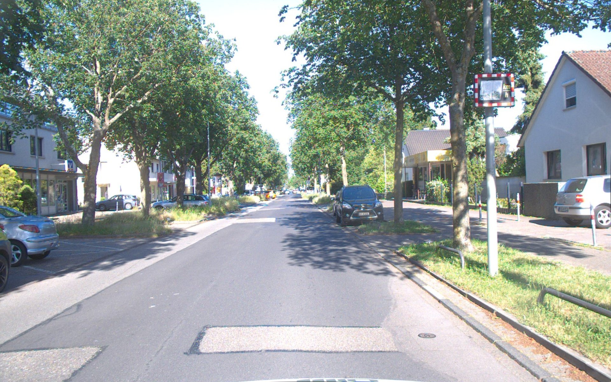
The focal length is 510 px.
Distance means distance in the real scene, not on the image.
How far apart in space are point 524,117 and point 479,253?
22.1m

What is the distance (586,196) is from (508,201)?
1132 cm

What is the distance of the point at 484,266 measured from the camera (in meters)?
8.26

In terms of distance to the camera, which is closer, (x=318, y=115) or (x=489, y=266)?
(x=489, y=266)

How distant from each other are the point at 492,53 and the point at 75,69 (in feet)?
62.1

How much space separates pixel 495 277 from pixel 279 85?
1234 cm

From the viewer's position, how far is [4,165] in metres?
27.2

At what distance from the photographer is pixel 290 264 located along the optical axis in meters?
10.5

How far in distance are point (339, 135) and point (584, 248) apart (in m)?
24.1

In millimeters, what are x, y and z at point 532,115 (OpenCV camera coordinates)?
(10781, -3339, 24956)

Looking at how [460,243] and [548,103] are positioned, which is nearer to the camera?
[460,243]

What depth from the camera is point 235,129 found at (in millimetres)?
41850

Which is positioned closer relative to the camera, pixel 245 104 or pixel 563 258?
pixel 563 258

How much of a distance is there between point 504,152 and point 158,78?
21.4 m

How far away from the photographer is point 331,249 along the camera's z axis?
1331 cm

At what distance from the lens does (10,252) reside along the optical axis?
29.9 ft

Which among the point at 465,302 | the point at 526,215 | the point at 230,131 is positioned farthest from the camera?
the point at 230,131

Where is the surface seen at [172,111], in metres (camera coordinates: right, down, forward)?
(-7.59, -4.00, 28.17)

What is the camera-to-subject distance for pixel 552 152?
24375mm

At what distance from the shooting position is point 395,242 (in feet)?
47.1

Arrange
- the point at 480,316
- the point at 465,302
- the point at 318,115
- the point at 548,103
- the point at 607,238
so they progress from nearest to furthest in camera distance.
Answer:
the point at 480,316 → the point at 465,302 → the point at 607,238 → the point at 548,103 → the point at 318,115

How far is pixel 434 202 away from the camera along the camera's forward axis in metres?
33.5

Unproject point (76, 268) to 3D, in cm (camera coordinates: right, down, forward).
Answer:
(-524, 171, 1153)
